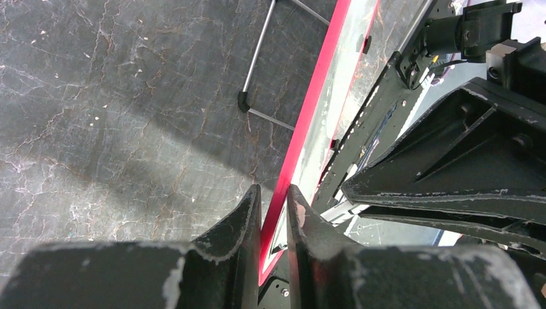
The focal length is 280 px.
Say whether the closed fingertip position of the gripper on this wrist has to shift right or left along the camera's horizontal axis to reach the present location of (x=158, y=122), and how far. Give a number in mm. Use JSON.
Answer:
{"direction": "left", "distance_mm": 123}

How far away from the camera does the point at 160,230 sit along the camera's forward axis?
1.034ft

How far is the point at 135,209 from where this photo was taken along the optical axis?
0.296m

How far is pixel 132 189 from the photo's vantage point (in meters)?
0.291

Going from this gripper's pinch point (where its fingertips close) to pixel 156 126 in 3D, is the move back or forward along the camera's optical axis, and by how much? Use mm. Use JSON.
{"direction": "forward", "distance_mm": 142}

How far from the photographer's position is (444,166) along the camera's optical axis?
132mm

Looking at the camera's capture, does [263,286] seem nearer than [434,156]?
No

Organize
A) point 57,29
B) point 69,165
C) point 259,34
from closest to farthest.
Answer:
point 57,29 → point 69,165 → point 259,34

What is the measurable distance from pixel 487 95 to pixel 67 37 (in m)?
0.308

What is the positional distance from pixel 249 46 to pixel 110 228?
253 millimetres

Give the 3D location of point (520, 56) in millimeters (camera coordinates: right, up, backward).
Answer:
(104, 42, -117)

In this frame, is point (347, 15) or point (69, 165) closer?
point (347, 15)

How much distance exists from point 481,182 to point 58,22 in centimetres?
32.1

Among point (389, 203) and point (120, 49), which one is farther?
point (120, 49)

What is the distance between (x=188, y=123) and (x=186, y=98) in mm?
28

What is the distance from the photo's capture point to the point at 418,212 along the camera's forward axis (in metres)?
0.140

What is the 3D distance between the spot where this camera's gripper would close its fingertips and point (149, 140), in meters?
0.196

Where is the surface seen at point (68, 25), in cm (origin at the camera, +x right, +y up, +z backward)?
(-17.9, 11.2, -23.7)

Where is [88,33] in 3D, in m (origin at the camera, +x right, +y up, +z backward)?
(-0.168, 0.108, -0.245)

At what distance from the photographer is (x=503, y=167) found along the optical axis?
0.388 ft

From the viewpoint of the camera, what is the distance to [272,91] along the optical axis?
362mm

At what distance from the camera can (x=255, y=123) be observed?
0.359 m

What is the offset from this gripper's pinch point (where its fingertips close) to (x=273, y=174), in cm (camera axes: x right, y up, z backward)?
(-0.4, -0.8, -24.0)

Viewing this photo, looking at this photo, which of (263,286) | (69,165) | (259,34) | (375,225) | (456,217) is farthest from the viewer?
(375,225)

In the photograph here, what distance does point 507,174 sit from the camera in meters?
0.116

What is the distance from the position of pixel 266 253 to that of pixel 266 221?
1.8 cm

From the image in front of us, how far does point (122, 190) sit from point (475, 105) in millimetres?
303
